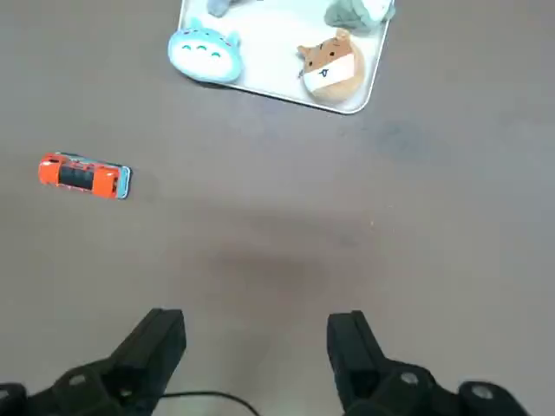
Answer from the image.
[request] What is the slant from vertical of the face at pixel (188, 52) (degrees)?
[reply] roughly 71°
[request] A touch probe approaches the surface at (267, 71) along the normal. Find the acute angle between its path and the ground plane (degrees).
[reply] roughly 90°
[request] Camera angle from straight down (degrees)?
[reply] roughly 10°
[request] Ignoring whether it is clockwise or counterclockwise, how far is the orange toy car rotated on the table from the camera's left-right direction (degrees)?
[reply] roughly 15°
